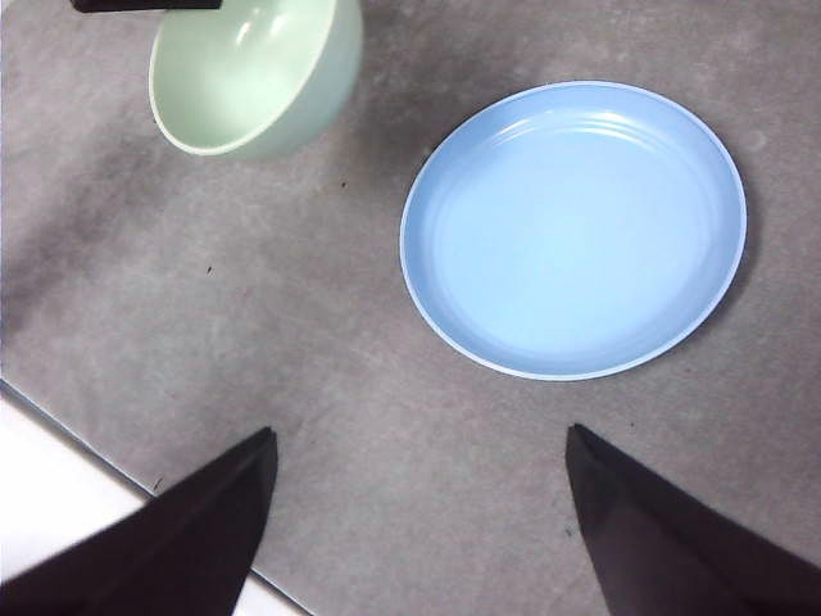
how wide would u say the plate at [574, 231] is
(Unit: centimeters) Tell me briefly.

Around 20.0 centimeters across.

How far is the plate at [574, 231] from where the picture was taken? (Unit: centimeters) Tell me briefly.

36.4 centimeters.

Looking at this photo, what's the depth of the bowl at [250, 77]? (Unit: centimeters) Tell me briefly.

That's 36.0 centimeters.

